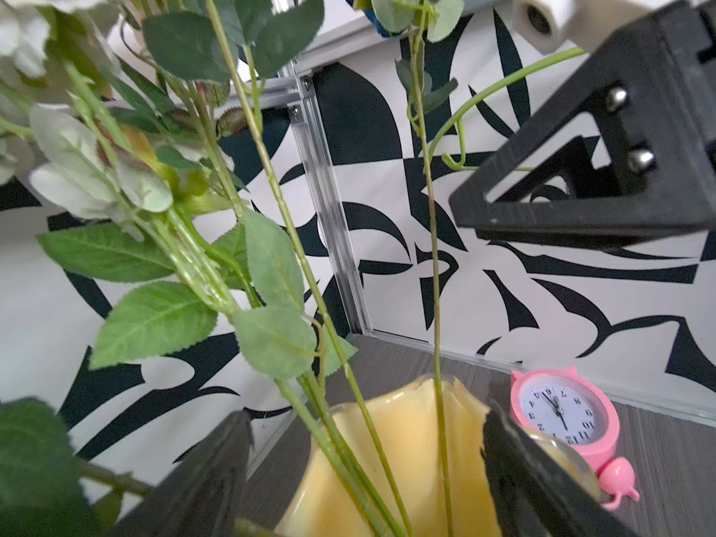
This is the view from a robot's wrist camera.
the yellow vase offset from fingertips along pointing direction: 19 millimeters
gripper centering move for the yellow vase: left: 20 millimeters, down: 87 millimeters
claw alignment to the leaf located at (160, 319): left: 85 millimeters, up: 9 millimeters
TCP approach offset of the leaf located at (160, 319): 40 millimeters
